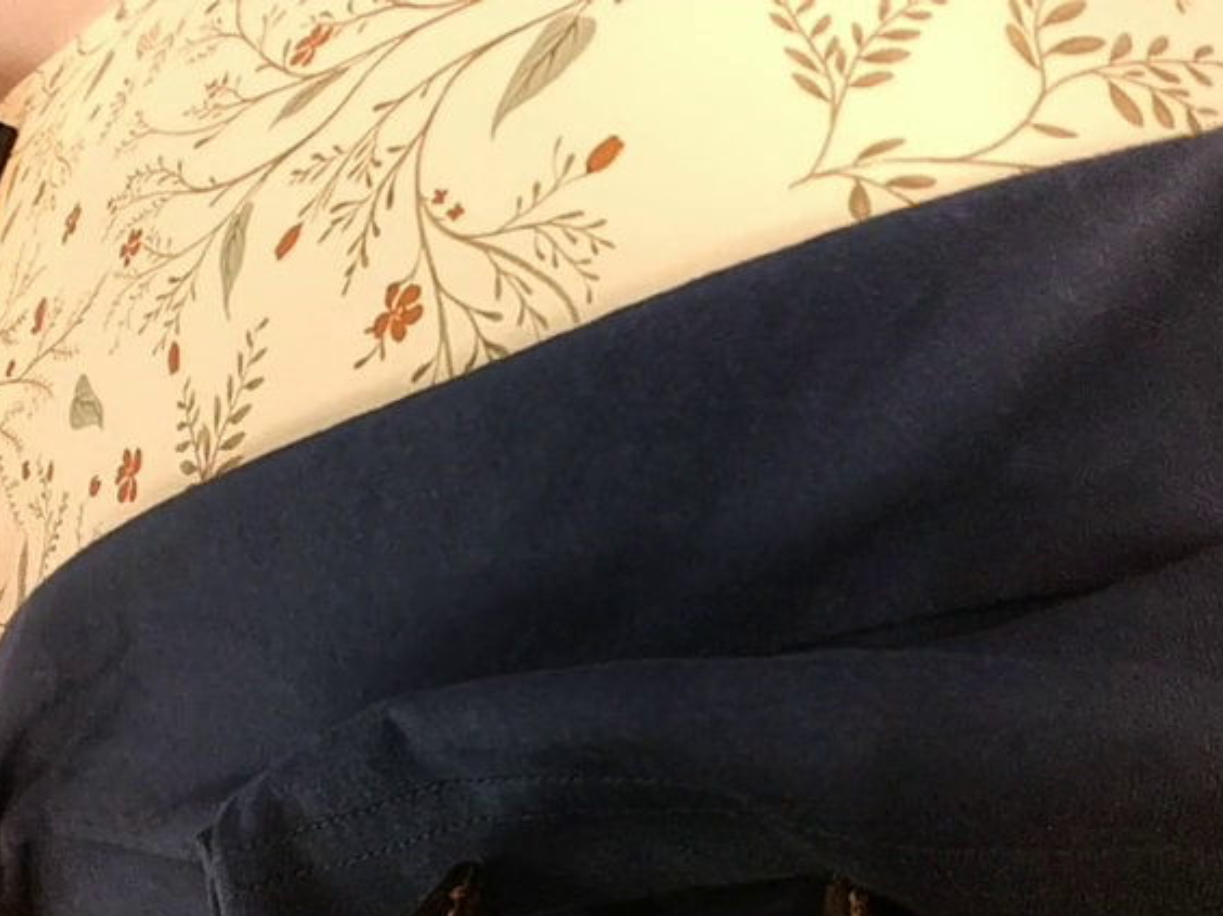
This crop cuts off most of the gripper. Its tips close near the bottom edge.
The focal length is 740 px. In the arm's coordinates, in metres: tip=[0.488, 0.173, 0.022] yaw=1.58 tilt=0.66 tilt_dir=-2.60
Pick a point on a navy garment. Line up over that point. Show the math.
Navy garment: at (895, 561)
Where the gripper would land: (673, 878)
Offset right in the picture ~ 0.031 m
Offset up in the picture ~ 0.046 m
Picture right, in the arm's axes = (cos(yaw), sin(yaw)) = (cos(1.58), sin(1.58)) = (-0.009, 1.000)
Picture up, in the arm's axes = (-sin(yaw), cos(yaw)) = (-1.000, -0.009)
Move = offset right * picture right + offset up * picture up = 0.031 * (-0.009, 1.000) + 0.046 * (-1.000, -0.009) = (-0.046, 0.031) m
Target = tip + move = (0.488, 0.173) + (-0.046, 0.031) = (0.442, 0.204) m
Distance to move = sqrt((-0.046)**2 + 0.031**2) = 0.055 m
Already lined up (within 0.02 m)? 0.055 >= 0.02, so no
